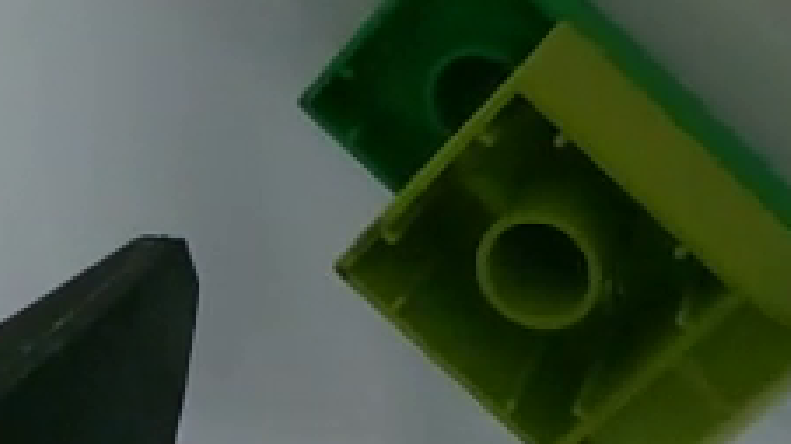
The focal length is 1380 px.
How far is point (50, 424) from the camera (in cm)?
10.7
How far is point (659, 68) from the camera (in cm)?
15.9
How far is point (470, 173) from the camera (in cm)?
14.9
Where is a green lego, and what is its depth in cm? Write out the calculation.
Position in the image: (579, 256)
Edges: (453, 136), (761, 411)
Span in the image = sqrt((761 - 453)^2 + (411 - 136)^2) = 413 px
Physical span: about 4.3 cm
Distance = focal length * physical span / span in the image = 1380 * 4.3 / 413 = 14.4 cm
